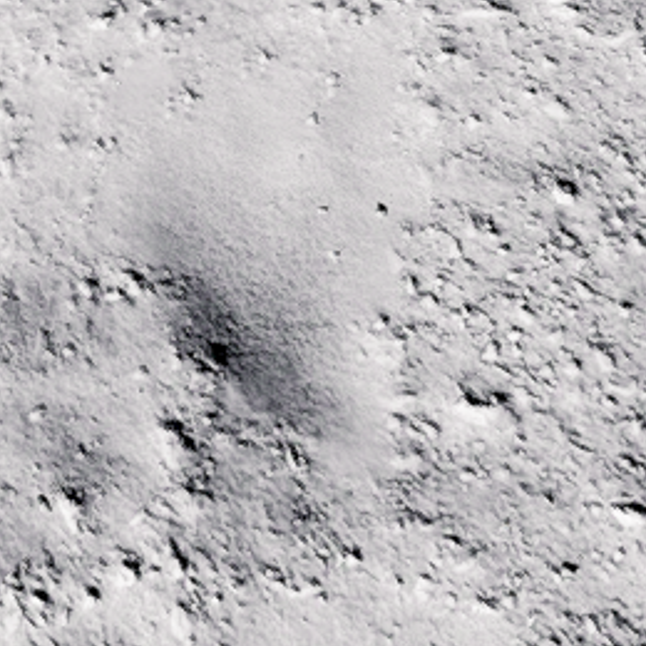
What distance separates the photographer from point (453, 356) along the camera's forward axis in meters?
2.97

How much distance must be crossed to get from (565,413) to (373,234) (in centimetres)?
93

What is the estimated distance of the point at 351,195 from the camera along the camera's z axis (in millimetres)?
3151

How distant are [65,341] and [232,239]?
0.77 meters

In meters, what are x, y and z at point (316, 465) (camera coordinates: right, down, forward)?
(-0.02, 0.47, 2.99)

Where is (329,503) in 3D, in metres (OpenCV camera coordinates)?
(0.02, 0.58, 2.96)

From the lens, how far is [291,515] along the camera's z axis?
2.97 meters

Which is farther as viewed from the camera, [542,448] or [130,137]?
[130,137]

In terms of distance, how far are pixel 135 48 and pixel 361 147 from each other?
46.7 inches

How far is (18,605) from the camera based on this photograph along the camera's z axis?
10.1ft

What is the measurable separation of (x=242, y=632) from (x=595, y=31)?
8.52ft

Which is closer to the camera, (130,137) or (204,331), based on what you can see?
(204,331)

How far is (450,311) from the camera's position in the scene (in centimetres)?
300

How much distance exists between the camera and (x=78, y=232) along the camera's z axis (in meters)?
3.34

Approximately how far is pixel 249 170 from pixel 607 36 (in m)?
1.58

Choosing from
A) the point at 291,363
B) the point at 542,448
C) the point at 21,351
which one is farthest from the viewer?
the point at 21,351

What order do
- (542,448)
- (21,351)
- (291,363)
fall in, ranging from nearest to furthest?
(542,448) → (291,363) → (21,351)

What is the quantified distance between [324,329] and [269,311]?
0.74 ft

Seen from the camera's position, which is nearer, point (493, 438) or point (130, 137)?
point (493, 438)

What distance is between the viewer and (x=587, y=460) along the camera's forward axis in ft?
9.31

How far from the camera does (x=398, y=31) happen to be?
3261 millimetres

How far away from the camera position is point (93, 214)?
10.9 feet

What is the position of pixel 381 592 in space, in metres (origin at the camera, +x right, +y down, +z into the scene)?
(0.19, 0.84, 2.88)
